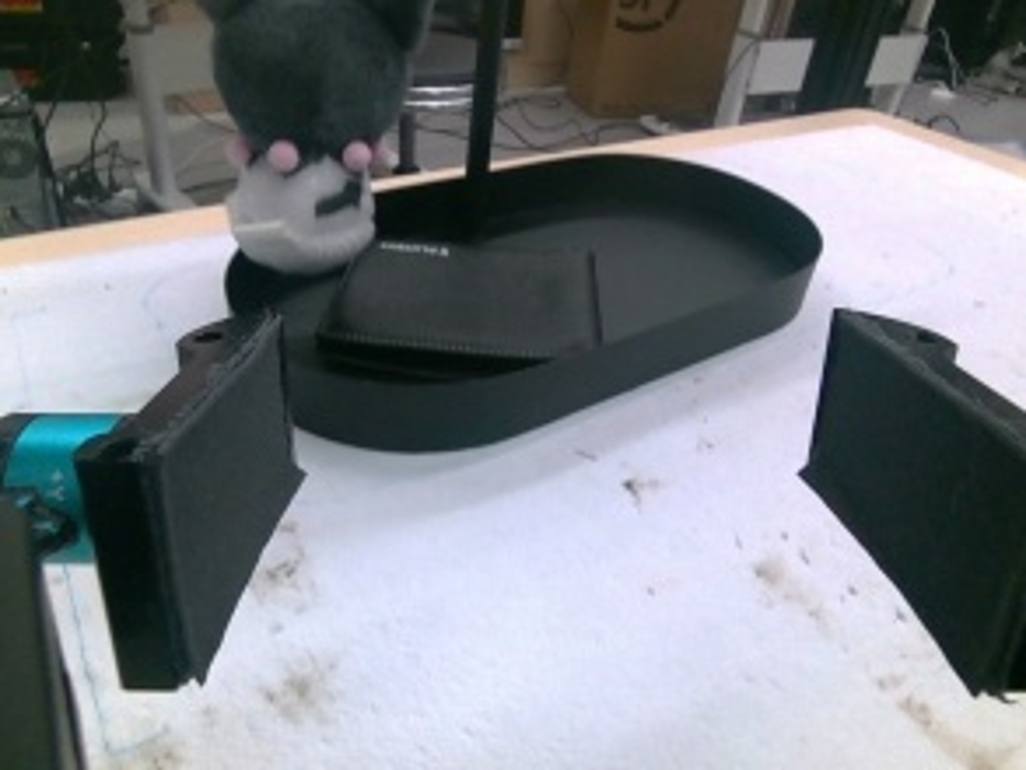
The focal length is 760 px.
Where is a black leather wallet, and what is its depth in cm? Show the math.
Location: (446, 309)
Edge pixels: (330, 309), (597, 309)
Size in the image = 597 - 330 = 267 px
Physical size: about 11.1 cm
Depth = focal length * physical size / size in the image = 760 * 11.1 / 267 = 31.6 cm
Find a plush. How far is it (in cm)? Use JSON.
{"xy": [320, 8], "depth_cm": 25.8}
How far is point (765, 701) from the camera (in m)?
0.198
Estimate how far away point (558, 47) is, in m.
2.769
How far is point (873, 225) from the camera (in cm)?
46.8
